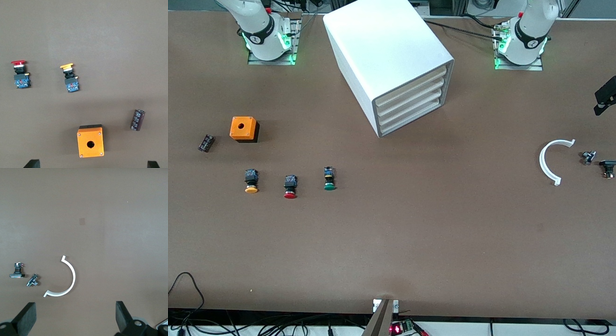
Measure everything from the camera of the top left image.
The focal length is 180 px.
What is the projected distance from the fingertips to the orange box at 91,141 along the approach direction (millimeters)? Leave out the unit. 361
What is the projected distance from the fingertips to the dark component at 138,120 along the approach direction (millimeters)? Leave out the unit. 384
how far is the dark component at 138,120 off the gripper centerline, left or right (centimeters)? right by 11
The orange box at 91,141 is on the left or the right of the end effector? left
